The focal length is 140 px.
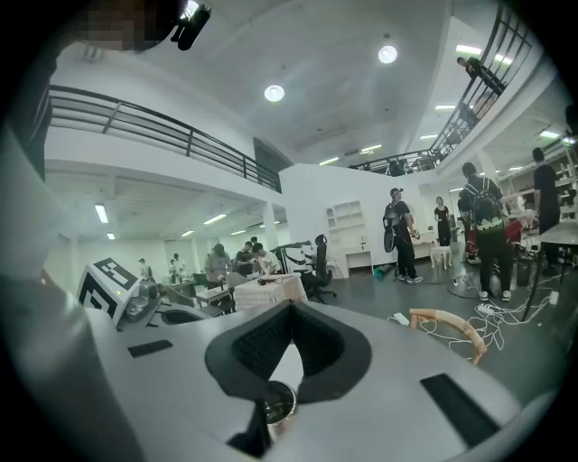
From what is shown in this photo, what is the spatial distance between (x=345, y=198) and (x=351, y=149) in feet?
20.763

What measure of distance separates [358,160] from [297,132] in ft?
17.411

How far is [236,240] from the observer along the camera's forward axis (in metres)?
8.447

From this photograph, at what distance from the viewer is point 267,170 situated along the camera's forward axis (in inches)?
205.70

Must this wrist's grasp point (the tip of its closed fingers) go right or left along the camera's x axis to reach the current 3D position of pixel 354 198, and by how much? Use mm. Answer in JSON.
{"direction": "right", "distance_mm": 2145}

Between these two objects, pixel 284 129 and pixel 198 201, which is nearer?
pixel 198 201

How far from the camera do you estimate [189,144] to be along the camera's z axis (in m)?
2.412

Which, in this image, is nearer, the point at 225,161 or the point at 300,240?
the point at 225,161

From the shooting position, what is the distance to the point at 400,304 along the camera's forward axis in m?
1.835

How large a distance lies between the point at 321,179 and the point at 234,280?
426.7 cm

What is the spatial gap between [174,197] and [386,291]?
18.998ft

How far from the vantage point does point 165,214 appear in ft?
12.188

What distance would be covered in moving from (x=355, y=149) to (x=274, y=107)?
20.311 ft

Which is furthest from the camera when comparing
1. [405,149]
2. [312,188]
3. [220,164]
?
[405,149]

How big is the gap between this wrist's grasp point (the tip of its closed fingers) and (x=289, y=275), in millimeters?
2181

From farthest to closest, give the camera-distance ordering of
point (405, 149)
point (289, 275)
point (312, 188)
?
1. point (405, 149)
2. point (312, 188)
3. point (289, 275)

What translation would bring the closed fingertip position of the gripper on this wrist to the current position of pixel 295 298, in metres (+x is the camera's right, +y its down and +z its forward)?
(0.094, 0.991, 1.907)

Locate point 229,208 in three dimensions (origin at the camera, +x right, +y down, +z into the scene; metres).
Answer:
(-2.257, -0.863, 4.806)

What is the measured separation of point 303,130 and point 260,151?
261.3cm

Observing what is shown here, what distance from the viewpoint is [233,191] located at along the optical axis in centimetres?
327.9

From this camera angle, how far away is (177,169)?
2.099 m

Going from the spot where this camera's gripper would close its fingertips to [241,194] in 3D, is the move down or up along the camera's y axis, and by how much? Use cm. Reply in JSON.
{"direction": "up", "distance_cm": 107.4}

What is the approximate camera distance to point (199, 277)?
6.219m

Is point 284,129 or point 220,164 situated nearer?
point 220,164

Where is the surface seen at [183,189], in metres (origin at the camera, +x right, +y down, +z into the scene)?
(-2.710, -1.095, 2.868)

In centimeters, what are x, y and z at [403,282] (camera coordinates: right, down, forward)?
(270.6, 122.3, 259.8)

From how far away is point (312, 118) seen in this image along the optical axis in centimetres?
558.6
